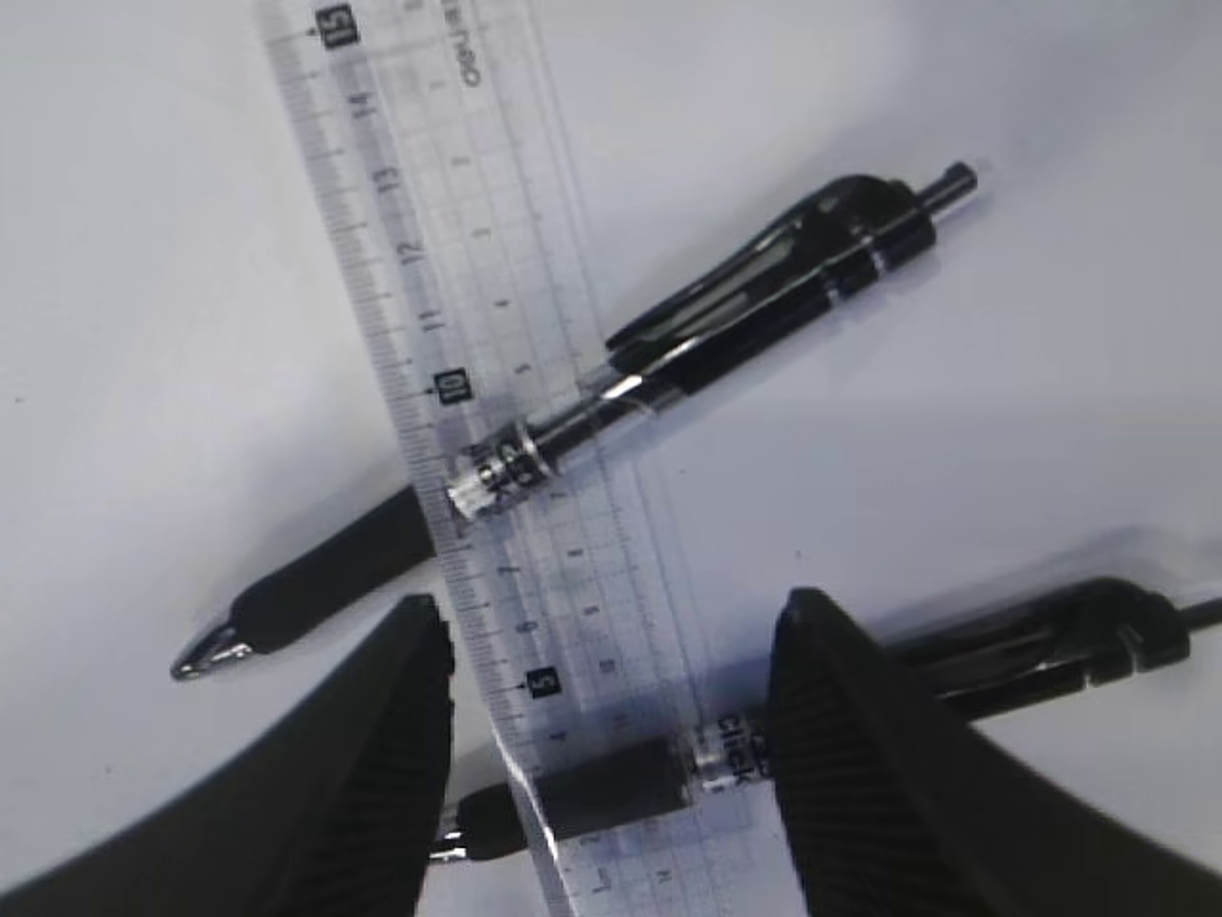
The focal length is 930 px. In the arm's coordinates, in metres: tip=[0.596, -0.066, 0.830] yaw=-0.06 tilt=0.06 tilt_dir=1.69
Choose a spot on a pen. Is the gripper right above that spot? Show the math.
Pen: pixel (1096, 631)
Going straight down, the gripper lands at: (604, 501)
Gap right in the picture ≈ 0.079 m
Gap up in the picture ≈ -0.019 m
Picture right, in the arm's axes = (cos(yaw), sin(yaw)) = (cos(-0.06), sin(-0.06)) = (0.998, -0.060)
Picture up, in the arm's axes = (-sin(yaw), cos(yaw)) = (0.060, 0.998)
Move = gap right × picture right + gap up × picture up = 0.079 × (0.998, -0.060) + (-0.019) × (0.060, 0.998) = (0.078, -0.024) m
Goal = tip + move = (0.596, -0.066) + (0.078, -0.024) = (0.674, -0.090) m
Length of the move = √(0.078² + (-0.024)²) = 0.082 m
Lined up (within 0.02 m)? 0.082 ≥ 0.02, so no
